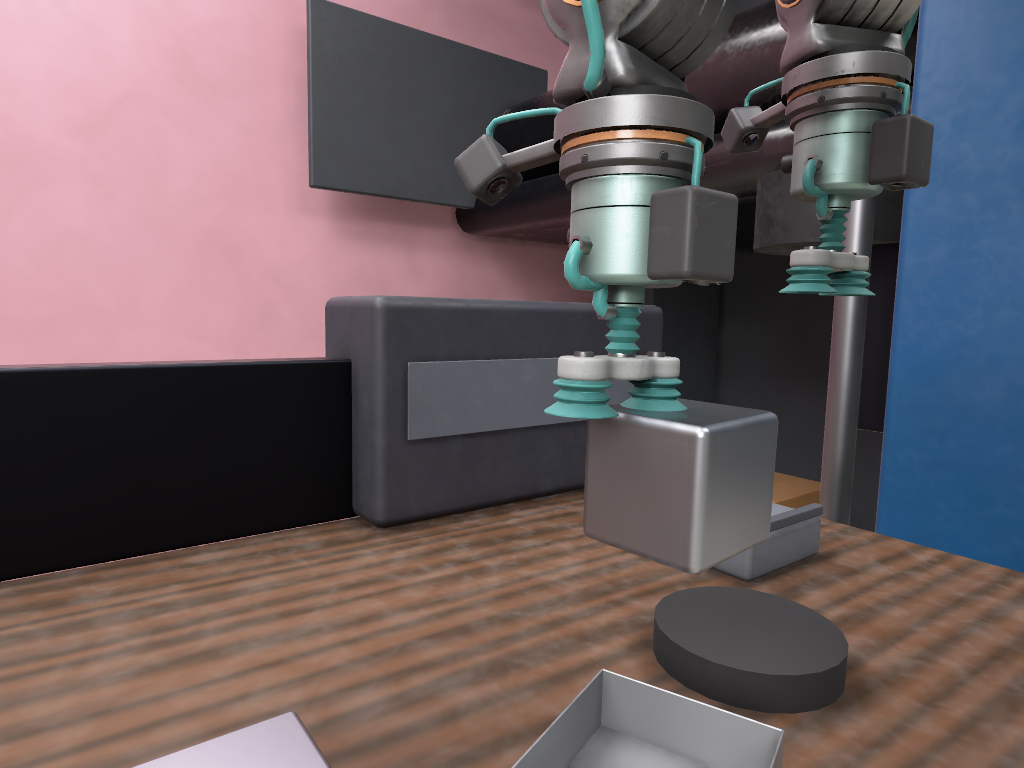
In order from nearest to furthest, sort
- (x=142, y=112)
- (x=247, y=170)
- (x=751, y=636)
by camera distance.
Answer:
(x=751, y=636)
(x=142, y=112)
(x=247, y=170)

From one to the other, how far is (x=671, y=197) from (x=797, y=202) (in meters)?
1.649

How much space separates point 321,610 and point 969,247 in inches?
45.20

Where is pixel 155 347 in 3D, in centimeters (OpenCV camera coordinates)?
(-139.6, -14.3, 250.5)

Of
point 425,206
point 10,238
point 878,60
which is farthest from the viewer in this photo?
point 425,206

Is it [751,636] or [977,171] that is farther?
[977,171]

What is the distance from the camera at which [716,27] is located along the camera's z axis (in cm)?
27.5

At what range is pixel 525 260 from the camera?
354.7 centimetres

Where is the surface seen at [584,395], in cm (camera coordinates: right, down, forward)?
(3.1, 0.5, 27.2)

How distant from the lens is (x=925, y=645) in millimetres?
671

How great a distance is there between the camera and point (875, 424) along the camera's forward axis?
1.719 m

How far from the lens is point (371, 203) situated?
117.23 inches

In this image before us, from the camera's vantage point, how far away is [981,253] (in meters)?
1.058

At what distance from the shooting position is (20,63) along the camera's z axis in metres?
2.177

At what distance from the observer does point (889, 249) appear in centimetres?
167.0

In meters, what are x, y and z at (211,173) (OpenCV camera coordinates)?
(-1.204, -0.843, 2.563)

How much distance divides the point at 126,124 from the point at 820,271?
272.1 centimetres

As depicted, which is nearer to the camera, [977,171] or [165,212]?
[977,171]

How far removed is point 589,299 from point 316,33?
2010mm

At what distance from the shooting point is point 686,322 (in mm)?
3655

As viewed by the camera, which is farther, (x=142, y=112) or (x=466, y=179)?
(x=142, y=112)

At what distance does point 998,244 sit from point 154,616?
4.328 ft

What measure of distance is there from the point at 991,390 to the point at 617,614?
0.790 metres
